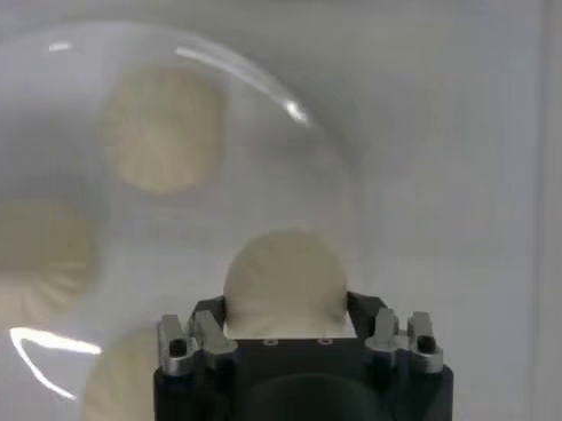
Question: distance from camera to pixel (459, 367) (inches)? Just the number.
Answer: 13.4

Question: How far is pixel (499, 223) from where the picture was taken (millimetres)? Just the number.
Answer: 352

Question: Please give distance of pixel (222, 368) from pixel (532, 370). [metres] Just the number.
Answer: 0.352

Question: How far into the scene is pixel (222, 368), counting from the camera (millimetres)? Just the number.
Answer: 145

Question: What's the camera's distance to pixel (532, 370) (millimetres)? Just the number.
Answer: 360

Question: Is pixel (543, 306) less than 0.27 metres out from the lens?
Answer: No.

